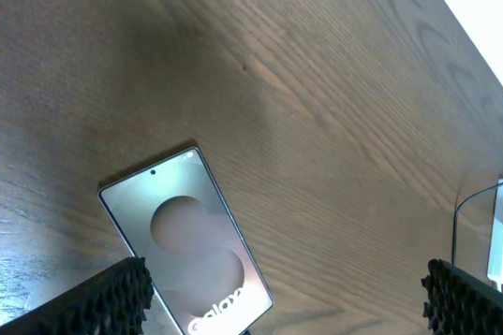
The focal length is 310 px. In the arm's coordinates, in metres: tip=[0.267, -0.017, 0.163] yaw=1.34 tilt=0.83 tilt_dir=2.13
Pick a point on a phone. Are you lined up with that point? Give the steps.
Phone: at (164, 204)
Going straight down, the gripper lands at: (156, 229)
Error right in the picture ~ 0.004 m
Error up in the picture ~ 0.019 m
Picture right, in the arm's axes = (cos(yaw), sin(yaw)) = (cos(1.34), sin(1.34)) = (0.229, 0.973)
Picture up, in the arm's axes = (-sin(yaw), cos(yaw)) = (-0.973, 0.229)
Move = error right * picture right + error up * picture up = 0.004 * (0.229, 0.973) + 0.019 * (-0.973, 0.229) = (-0.018, 0.008) m
Goal = tip + move = (0.267, -0.017) + (-0.018, 0.008) = (0.249, -0.009) m
Length of the move = sqrt((-0.018)**2 + 0.008**2) = 0.01970 m
Lined up (within 0.02 m)? 0.01970 < 0.02, so yes
